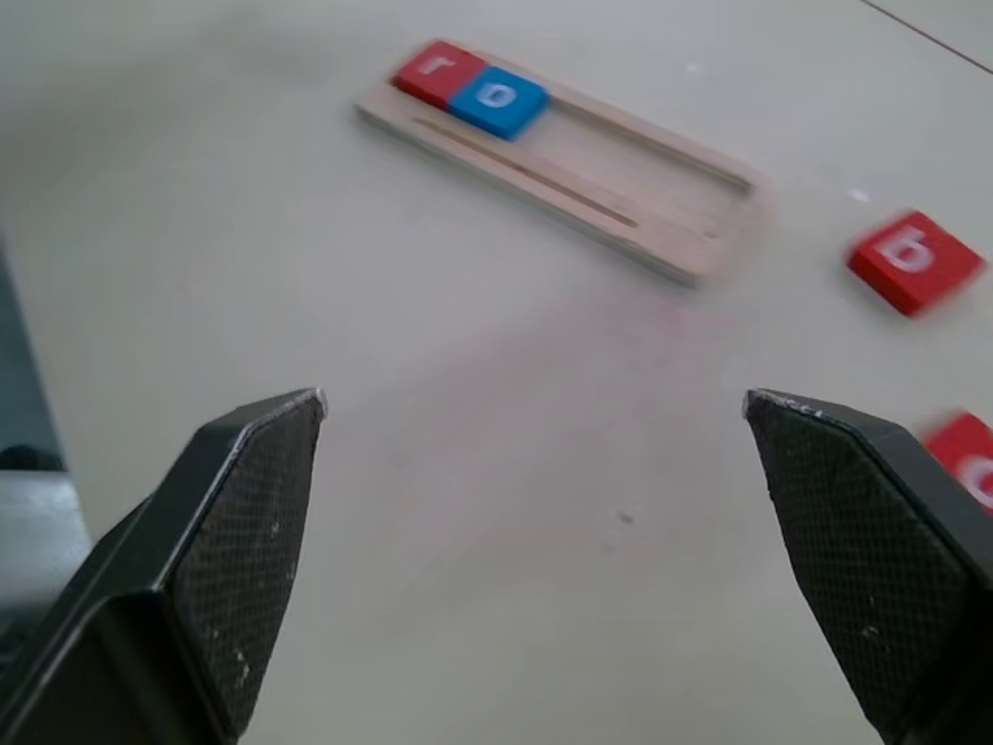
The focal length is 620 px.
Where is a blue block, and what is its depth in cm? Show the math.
Position in the image: (501, 101)
Edges: (468, 85), (534, 119)
Size in the image = √((534 - 468)² + (119 - 85)²) = 74 px
True size ≈ 3.2 cm
Distance = focal length × true size / size in the image = 620 × 3.2 / 74 = 26.8 cm
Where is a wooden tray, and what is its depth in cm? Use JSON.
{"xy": [649, 193], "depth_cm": 23.4}
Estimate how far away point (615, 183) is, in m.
0.238
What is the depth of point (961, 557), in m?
0.058
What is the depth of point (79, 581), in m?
0.057
